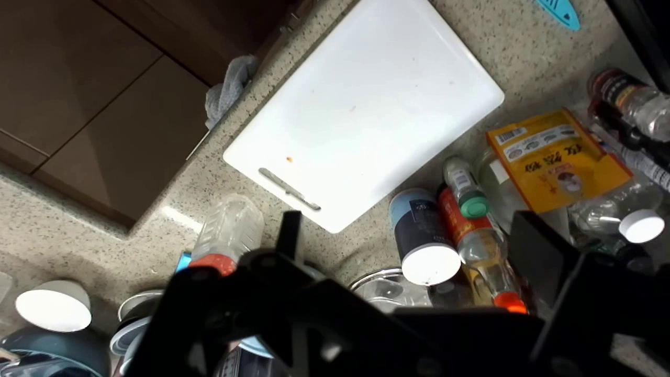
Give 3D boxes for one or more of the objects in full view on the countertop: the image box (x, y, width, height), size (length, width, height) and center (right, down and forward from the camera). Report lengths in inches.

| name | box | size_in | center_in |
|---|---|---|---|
| clear plastic bottle | [443, 156, 46, 63] | [1.6, 1.4, 4.6] | [7.8, -0.3, 23.2] |

